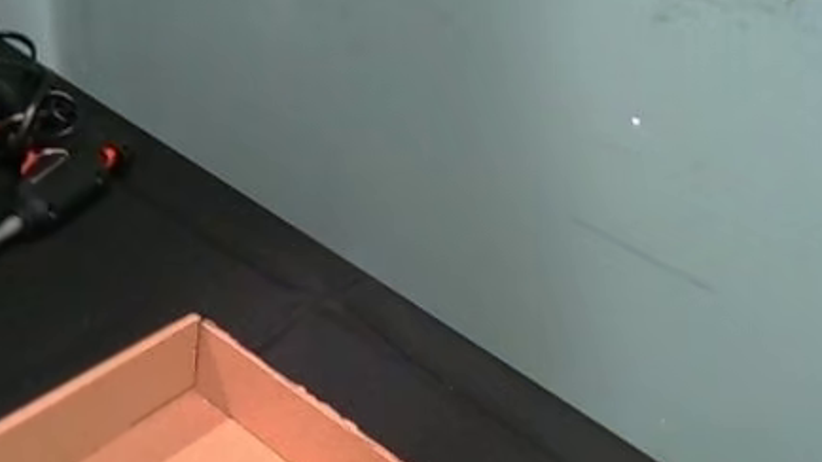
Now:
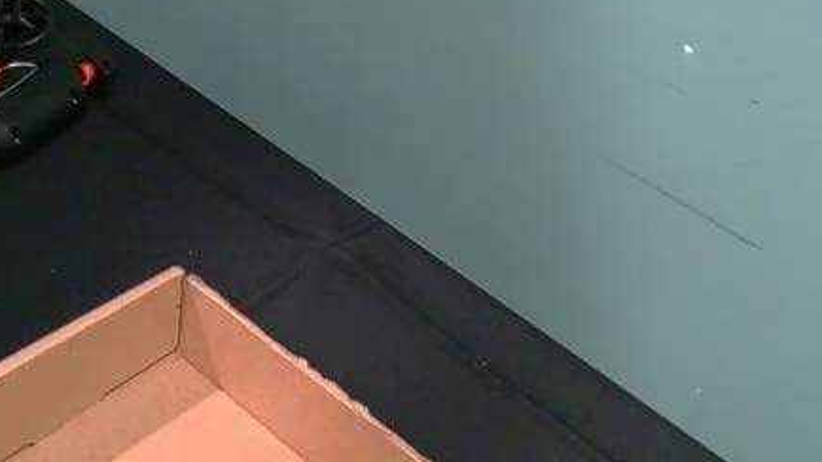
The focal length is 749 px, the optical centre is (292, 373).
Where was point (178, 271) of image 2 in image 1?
[195, 317]
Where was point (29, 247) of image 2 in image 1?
[64, 303]
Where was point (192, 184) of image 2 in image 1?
[202, 248]
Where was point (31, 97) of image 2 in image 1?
[64, 178]
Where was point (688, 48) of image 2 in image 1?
[636, 120]
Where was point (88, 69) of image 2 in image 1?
[110, 153]
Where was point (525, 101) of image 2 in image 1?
[498, 168]
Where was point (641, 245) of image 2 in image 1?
[610, 293]
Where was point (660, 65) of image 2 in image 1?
[613, 134]
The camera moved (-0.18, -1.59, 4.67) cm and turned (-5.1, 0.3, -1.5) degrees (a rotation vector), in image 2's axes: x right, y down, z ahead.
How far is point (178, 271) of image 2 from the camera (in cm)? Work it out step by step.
Match in image 1: (195, 317)
Lens distortion: small
With the camera's turn undone = (195, 317) rotated by (5.1, -0.3, 1.5) degrees = (192, 247)
Parallax in y = 247 − 271 = -24 px
Pixels from centre = 247 − 373 = -126 px
Depth = (focal length × move down − pixels from centre × move ahead) / parallax = (749 × (-1.59) − (-126) × 4.67) / (-24) = (-1190.91 − (-588.42)) / (-24) = -602.49 / (-24) = 25.1 cm
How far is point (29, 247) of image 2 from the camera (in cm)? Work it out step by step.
Match in image 1: (64, 303)
Lens distortion: small
With the camera's turn undone = (64, 303) rotated by (5.1, -0.3, 1.5) degrees = (60, 229)
Parallax in x = 60 − 29 = 31 px
Pixels from centre = 60 − 292 = -232 px
Depth = (focal length × move right − pixels from centre × move ahead) / parallax = (749 × (-0.18) − (-232) × 4.67) / 31 = (-134.82 − (-1083.44)) / 31 = 948.62 / 31 = 30.6 cm
